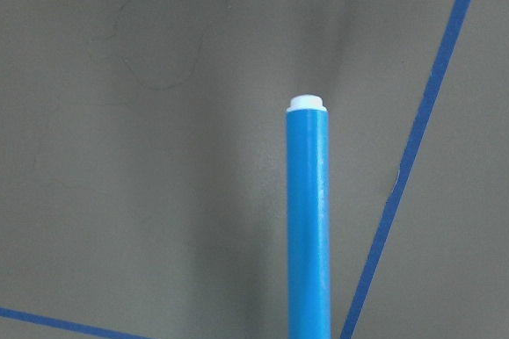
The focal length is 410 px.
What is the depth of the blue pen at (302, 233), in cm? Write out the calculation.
Real size ≈ 1.4 cm
Opposite edges: (287, 233), (328, 233)
Apparent size = 328 − 287 = 41 px
Depth = focal length × real size / apparent size = 410 × 1.4 / 41 = 14.0 cm
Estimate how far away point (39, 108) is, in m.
0.310
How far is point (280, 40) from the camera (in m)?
0.287
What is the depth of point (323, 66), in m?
0.292
